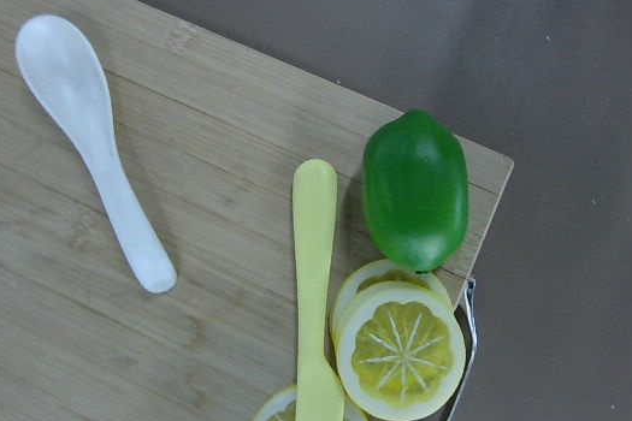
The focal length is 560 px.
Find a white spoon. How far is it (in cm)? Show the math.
Position in the image: (59, 64)
Opposite edges: (32, 18), (175, 271)
Span in the image = √((175 - 32)² + (271 - 18)²) = 291 px
Real span ≈ 14.5 cm
Depth = focal length × real span / span in the image = 560 × 14.5 / 291 = 27.9 cm
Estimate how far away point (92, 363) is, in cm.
27.2
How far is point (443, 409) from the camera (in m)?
0.277
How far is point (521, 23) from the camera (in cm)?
30.9
